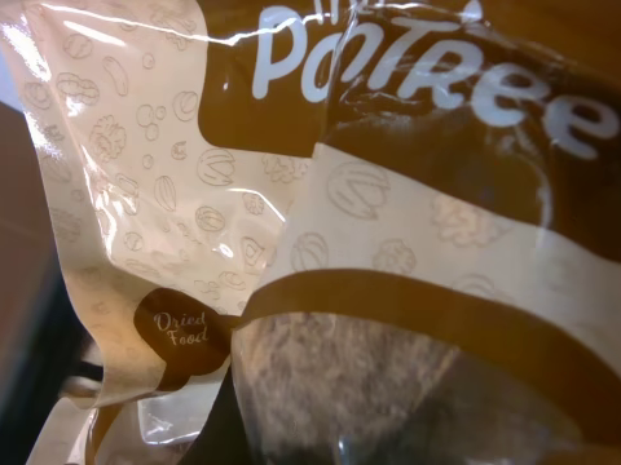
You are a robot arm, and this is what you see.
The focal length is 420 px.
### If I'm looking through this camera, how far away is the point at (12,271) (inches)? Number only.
33.4

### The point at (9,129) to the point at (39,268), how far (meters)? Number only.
0.281

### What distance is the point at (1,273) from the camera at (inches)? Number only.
32.9

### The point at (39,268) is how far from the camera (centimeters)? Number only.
88.5

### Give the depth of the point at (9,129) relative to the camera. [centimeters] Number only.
83.4

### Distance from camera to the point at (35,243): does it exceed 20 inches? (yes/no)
Yes

